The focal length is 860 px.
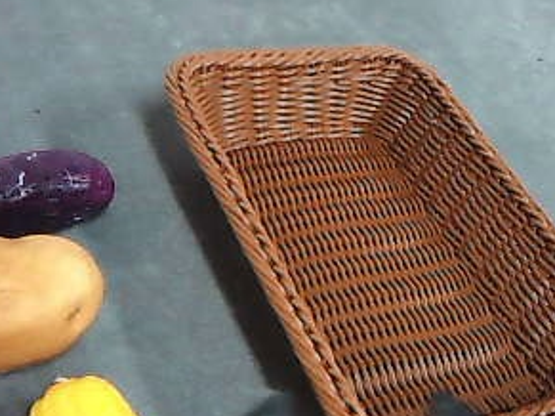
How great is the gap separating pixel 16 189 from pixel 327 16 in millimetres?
358

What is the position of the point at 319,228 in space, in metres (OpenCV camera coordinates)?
(0.026, 0.013, 0.541)

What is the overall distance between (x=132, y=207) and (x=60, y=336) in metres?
0.135

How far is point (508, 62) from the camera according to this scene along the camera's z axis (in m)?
0.759

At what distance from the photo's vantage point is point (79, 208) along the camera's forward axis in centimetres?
48.1

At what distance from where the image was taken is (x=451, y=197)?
564mm

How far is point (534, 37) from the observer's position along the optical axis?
2.639ft

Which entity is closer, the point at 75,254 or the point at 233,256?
the point at 75,254

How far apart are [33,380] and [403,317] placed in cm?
20.6

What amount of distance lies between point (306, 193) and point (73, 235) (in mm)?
148

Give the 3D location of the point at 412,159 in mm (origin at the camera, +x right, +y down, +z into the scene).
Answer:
(94, -34, 594)

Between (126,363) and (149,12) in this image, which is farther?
(149,12)

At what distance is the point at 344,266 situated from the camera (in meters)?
0.522

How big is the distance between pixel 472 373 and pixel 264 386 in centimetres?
12.2

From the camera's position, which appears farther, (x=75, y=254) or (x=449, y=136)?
(x=449, y=136)

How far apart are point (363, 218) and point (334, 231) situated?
2.7 centimetres

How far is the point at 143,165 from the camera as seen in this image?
55.3 cm

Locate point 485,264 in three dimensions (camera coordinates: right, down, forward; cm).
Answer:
(13.1, 3.5, 53.5)

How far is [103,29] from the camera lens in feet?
2.105

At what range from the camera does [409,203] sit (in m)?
0.579

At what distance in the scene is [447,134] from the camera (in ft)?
1.882

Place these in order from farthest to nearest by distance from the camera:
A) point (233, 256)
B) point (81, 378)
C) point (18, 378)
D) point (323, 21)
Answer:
point (323, 21) → point (233, 256) → point (18, 378) → point (81, 378)

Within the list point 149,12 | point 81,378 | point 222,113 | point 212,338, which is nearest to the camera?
point 81,378
